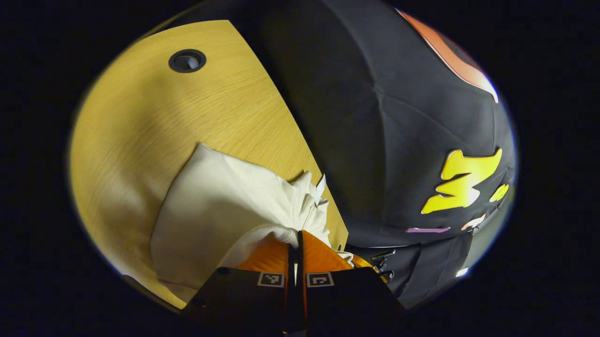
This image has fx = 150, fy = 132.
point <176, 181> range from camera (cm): 10.8
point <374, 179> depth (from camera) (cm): 37.5
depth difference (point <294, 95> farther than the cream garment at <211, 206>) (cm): 13.2
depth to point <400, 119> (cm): 21.9
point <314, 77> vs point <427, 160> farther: point <427, 160>
